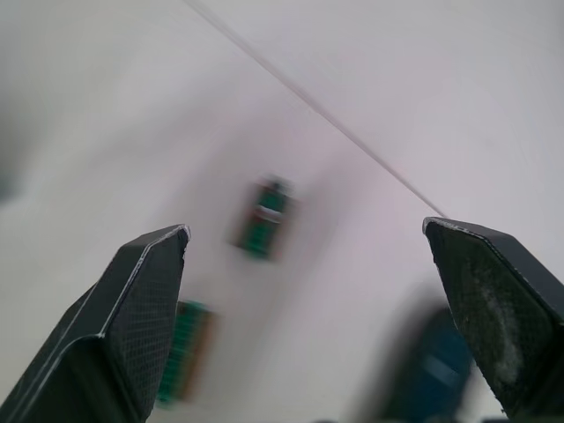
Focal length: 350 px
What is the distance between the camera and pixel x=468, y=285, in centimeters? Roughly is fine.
8 centimeters
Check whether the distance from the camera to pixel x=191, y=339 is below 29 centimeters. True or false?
true
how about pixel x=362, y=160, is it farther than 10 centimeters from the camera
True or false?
true
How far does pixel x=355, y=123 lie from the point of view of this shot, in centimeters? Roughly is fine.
23 centimeters
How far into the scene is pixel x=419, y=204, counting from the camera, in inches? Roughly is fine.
9 inches
